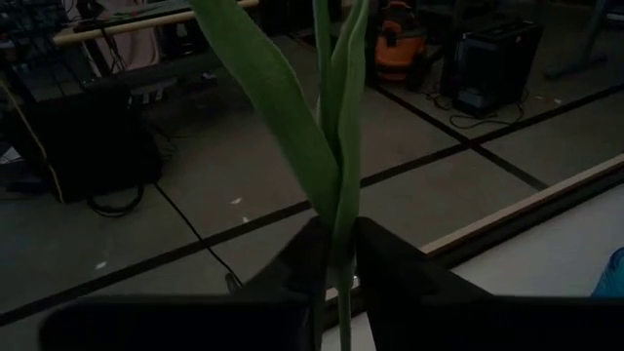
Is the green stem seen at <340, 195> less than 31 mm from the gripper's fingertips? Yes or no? Yes
